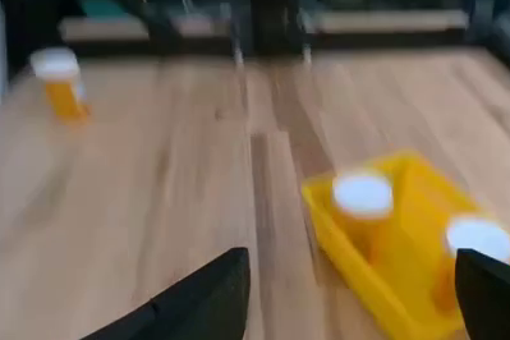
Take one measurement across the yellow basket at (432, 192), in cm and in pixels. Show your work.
Real size ≈ 11.5 cm
Opposite edges: (347, 281), (465, 196)
Size in pixels = √((465 − 347)² + (281 − 196)²) = 145 px
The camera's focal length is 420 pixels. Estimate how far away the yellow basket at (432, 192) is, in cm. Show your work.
Depth = focal length × real size / size in pixels = 420 × 11.5 / 145 = 33.3 cm
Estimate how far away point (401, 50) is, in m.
0.710
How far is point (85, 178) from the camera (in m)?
0.420
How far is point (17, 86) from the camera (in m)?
0.567
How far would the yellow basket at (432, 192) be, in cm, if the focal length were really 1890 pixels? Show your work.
Depth = focal length × real size / size in pixels = 1890 × 11.5 / 145 = 149.9 cm
